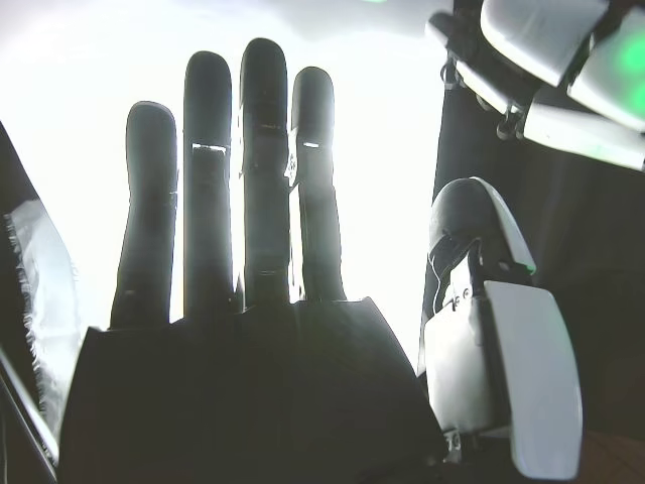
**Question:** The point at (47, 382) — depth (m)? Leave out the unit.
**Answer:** 0.404

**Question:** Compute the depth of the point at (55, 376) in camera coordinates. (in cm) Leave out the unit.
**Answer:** 41.1

